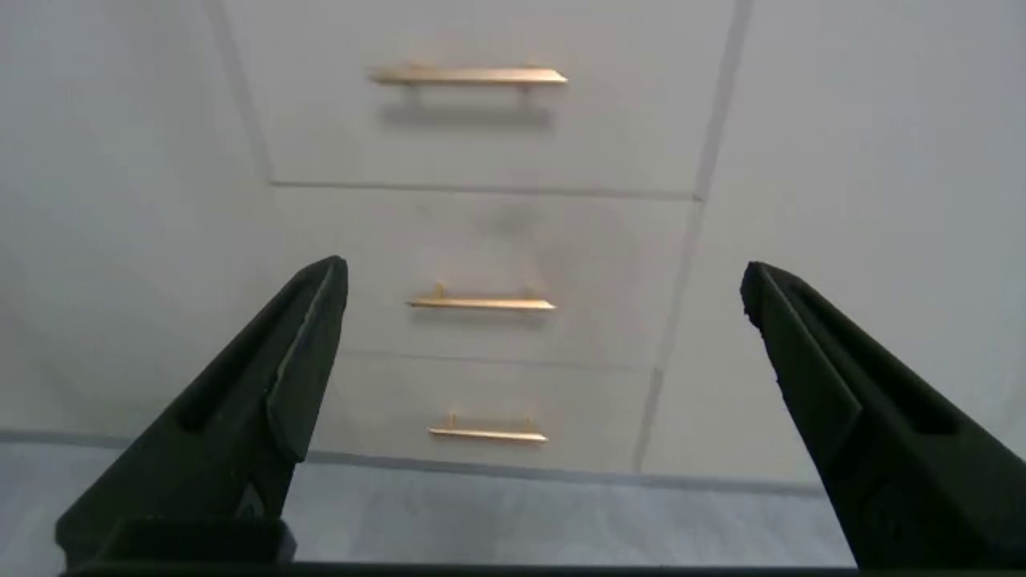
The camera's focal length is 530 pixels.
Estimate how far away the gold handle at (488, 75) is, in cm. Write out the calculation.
Physical span ≈ 15.3 cm
Edge pixels: (371, 74), (563, 76)
Span in the image = √((563 − 371)² + (76 − 74)²) = 192 px
Distance = focal length × physical span ÷ span in the image = 530 × 15.3 ÷ 192 = 42.2 cm
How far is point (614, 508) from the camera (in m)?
0.728
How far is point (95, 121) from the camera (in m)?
0.460
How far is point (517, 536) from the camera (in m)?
0.708
